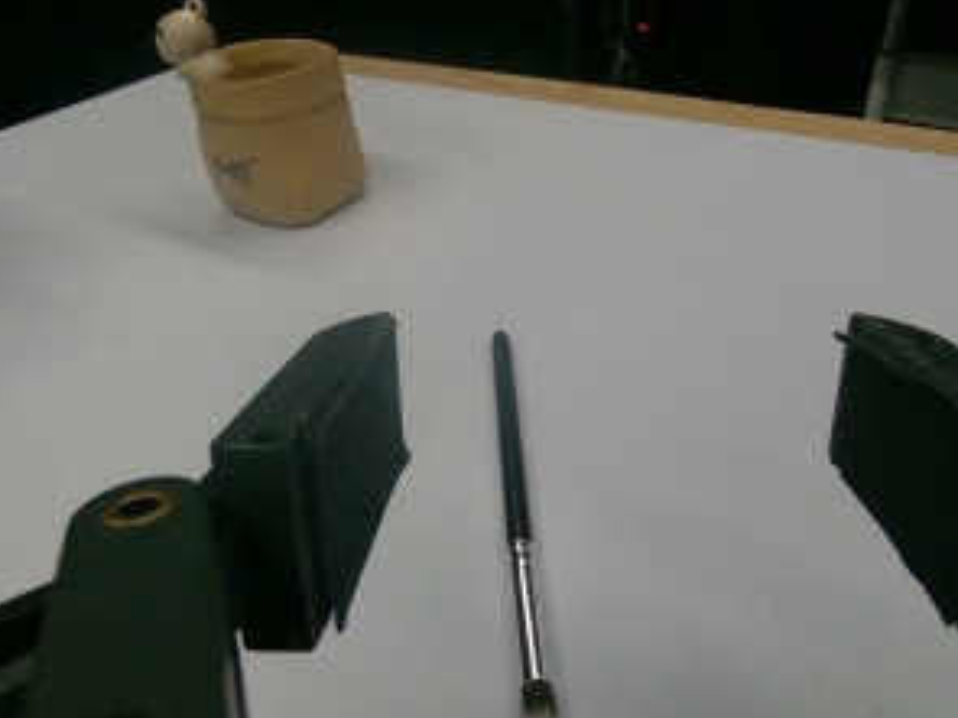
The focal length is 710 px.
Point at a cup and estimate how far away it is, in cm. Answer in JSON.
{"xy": [277, 134], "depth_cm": 33.8}
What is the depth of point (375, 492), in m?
0.09
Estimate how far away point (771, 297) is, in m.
0.29
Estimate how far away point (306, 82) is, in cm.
33.5
